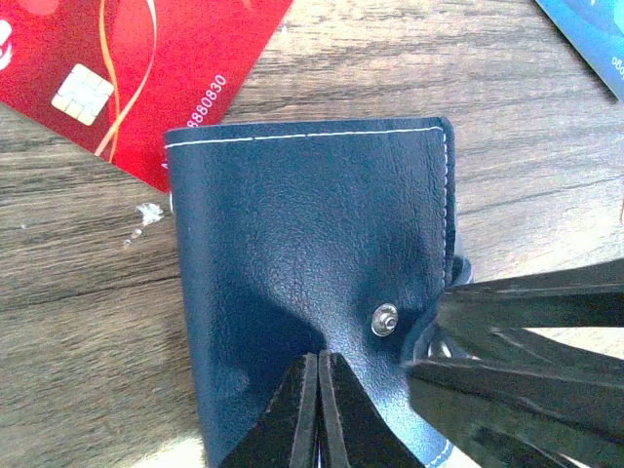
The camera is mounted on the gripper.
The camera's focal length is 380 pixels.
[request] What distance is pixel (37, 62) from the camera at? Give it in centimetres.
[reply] Approx. 7.9 centimetres
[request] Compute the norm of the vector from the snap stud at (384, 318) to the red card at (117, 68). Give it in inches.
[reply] Approx. 3.5 inches
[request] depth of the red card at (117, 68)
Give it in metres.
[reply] Approx. 0.085 metres
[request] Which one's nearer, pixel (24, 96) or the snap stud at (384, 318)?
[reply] Pixel (24, 96)
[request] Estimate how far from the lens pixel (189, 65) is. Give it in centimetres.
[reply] Approx. 9.1 centimetres
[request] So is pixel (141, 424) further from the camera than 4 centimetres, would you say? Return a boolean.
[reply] True
